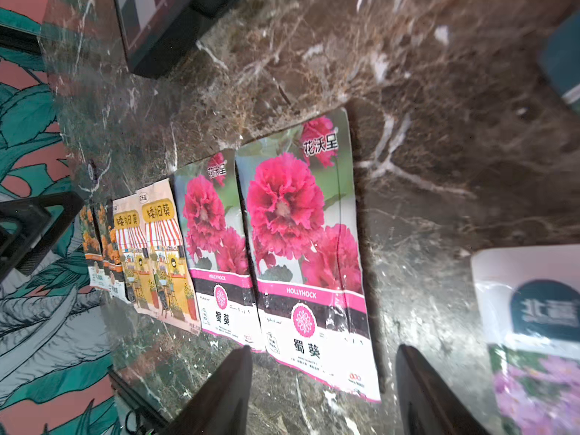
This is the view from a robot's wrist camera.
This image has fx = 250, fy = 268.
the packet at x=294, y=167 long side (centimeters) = 17
